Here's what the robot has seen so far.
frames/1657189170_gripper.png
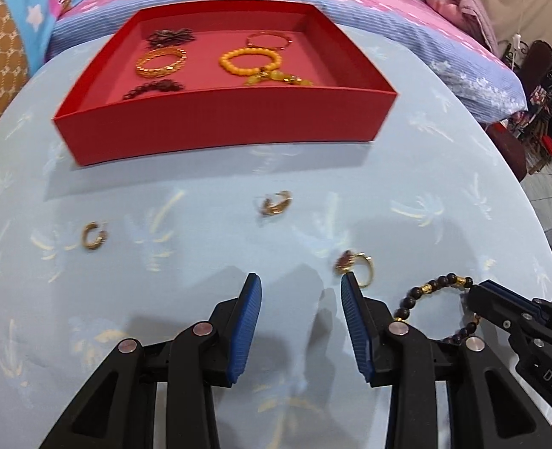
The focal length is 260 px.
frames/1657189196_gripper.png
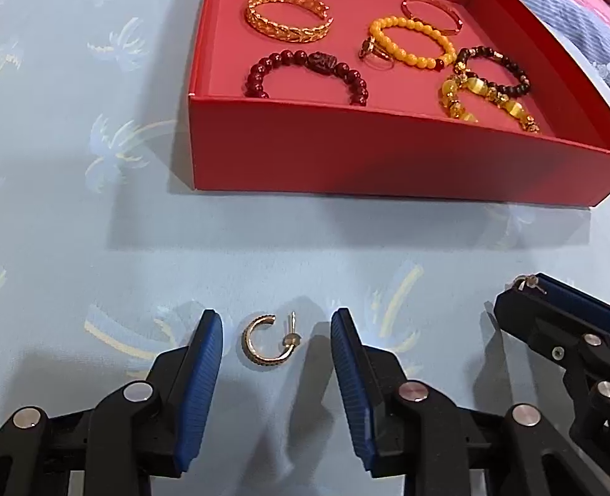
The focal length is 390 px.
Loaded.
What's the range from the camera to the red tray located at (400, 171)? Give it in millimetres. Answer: Roughly 148 millimeters.
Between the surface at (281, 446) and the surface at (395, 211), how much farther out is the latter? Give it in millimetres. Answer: Roughly 51 millimeters.
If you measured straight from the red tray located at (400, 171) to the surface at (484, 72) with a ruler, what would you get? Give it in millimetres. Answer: Roughly 164 millimeters.
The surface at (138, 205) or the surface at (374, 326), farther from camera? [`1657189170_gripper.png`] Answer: The surface at (138, 205).
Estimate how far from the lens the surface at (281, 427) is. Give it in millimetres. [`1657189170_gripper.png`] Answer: Roughly 103 millimeters.
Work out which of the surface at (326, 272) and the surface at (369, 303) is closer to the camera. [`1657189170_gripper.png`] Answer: The surface at (369, 303).
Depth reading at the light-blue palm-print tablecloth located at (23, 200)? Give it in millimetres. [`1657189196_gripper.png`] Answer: Roughly 129 millimeters.
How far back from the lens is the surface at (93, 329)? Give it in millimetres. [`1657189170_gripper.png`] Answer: Roughly 112 millimeters.
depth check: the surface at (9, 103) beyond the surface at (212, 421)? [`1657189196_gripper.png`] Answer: Yes.
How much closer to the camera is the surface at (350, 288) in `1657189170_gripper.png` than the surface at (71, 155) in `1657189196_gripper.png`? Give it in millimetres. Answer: 38 millimeters.
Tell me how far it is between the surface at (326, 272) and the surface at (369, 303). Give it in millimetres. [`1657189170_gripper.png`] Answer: Roughly 54 millimeters.
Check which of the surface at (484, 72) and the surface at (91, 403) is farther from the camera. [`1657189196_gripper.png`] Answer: The surface at (484, 72).
